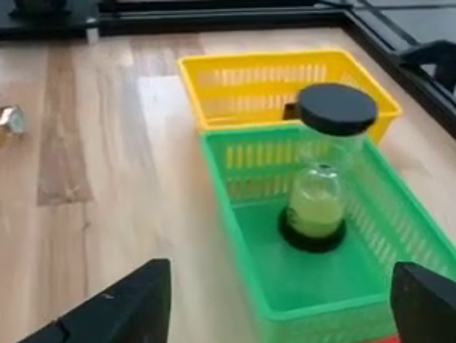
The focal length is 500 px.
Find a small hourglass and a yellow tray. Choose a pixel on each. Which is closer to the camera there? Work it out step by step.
Small hourglass: pixel (338, 111), depth ≈ 27.6 cm
Yellow tray: pixel (243, 85), depth ≈ 43.8 cm
Compare the depths: 27.6 < 43.8
Closer: small hourglass
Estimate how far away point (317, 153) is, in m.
0.30
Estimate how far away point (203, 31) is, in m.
0.60
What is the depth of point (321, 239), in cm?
32.8
